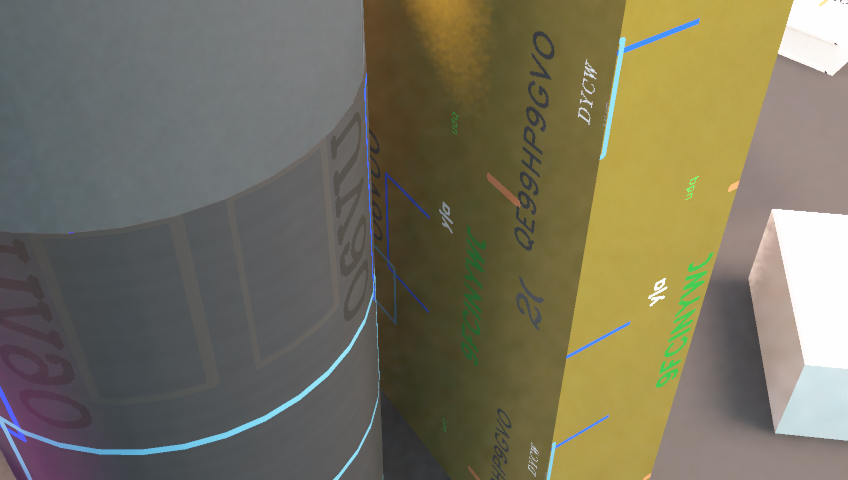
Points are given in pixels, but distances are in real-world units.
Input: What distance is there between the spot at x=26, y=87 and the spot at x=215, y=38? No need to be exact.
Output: About 21 millimeters
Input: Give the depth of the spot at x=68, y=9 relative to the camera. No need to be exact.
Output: About 98 millimeters
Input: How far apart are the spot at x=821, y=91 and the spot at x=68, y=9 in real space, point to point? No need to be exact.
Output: About 368 millimeters
